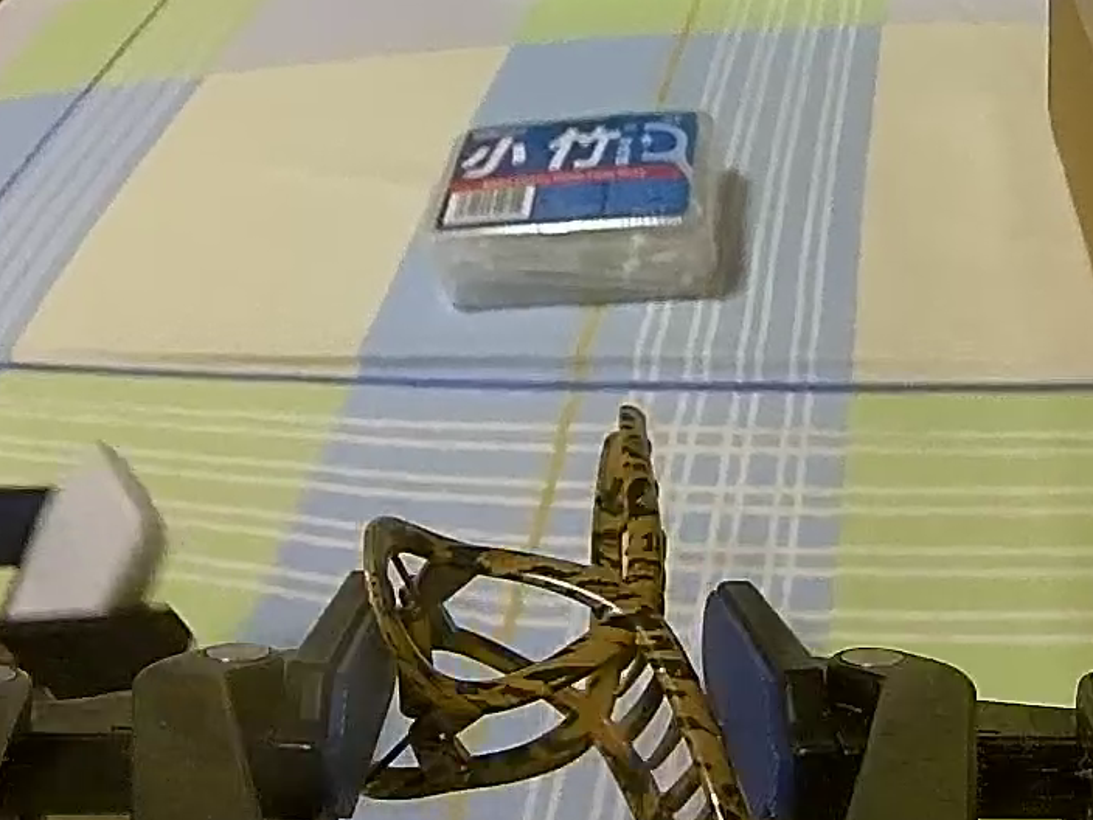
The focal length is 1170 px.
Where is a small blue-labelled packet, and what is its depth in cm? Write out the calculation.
Position in the image: (575, 210)
Edge pixels: (433, 219), (717, 200)
Apparent size = sqrt((717 - 433)**2 + (219 - 200)**2) = 285 px
Real size ~ 8.2 cm
Depth = focal length * real size / apparent size = 1170 * 8.2 / 285 = 33.7 cm
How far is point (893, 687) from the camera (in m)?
0.089
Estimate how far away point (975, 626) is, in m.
0.242
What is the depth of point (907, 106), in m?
0.373
